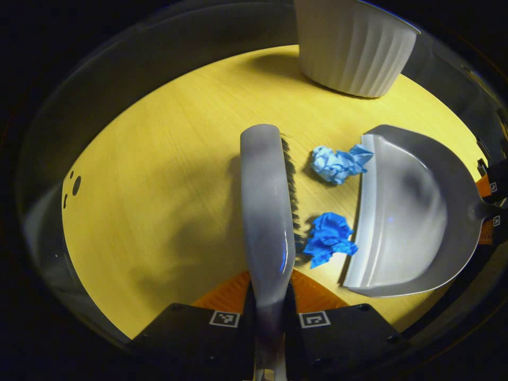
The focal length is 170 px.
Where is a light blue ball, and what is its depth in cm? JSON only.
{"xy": [337, 163], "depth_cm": 14.0}
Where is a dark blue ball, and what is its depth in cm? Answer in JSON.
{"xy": [327, 245], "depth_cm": 12.4}
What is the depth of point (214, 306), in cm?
7.2
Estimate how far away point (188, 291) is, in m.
0.130
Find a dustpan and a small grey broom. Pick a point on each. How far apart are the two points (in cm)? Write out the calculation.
Dustpan: pixel (404, 217), depth ≈ 14.3 cm
Small grey broom: pixel (265, 201), depth ≈ 11.2 cm
Offset in the image plane ≈ 15.3 cm
Depth offset = 14.3 − 11.2 = 3.1 cm
Straight-line distance = √(offset in the image plane² + depth offset²) = √(15.3² + 3.1²) = 15.6 cm
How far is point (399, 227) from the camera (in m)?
0.140
